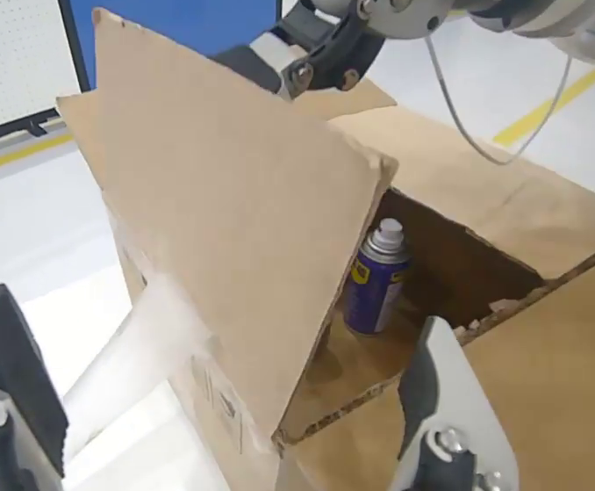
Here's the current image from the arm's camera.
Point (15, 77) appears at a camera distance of 1.88 m.
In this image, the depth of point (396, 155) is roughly 0.37 m.
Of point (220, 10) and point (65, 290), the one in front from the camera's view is point (65, 290).
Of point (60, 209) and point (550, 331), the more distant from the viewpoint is point (60, 209).
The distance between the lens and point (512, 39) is 3.83 m.
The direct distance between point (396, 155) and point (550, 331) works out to 0.19 m.
